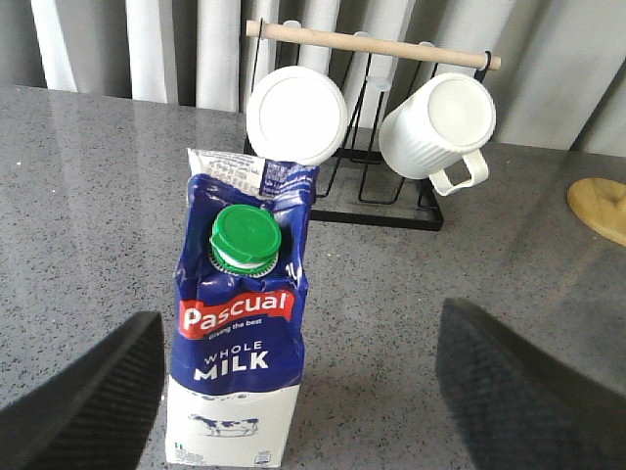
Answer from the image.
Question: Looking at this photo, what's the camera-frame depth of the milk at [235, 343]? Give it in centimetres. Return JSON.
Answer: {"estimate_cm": 22.4}

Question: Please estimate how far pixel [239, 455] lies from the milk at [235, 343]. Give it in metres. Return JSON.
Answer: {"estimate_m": 0.111}

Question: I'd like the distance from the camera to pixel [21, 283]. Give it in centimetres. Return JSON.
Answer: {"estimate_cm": 39.6}

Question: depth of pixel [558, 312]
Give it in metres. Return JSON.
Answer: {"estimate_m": 0.472}

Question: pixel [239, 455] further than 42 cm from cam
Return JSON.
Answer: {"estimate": false}

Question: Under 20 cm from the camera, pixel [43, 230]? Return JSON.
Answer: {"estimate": false}

